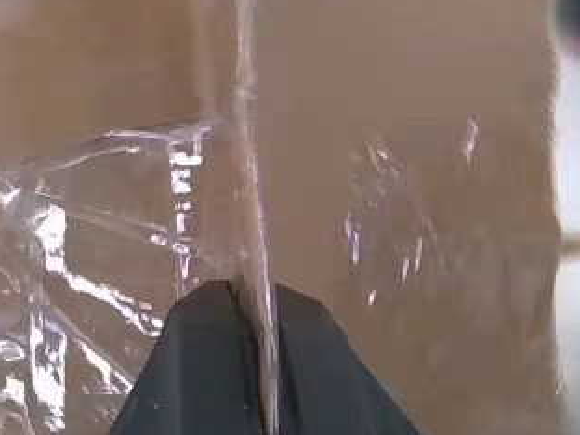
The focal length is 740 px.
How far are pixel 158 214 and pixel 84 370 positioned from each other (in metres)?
0.026

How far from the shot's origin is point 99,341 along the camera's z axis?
10.7 cm

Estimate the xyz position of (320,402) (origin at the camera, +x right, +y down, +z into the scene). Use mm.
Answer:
(3, 17, 69)

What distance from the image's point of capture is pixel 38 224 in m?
0.113

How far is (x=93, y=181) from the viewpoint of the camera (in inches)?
4.52

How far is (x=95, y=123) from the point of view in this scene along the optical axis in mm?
118

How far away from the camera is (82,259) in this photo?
0.365 ft

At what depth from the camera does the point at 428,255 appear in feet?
0.420

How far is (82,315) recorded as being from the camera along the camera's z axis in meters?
0.109

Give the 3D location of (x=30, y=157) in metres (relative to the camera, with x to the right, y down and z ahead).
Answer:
(-0.043, -0.010, 0.117)

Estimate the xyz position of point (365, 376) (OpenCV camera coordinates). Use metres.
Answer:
(0.007, 0.016, 0.073)

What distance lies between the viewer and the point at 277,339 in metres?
0.075

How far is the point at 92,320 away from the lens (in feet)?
0.355
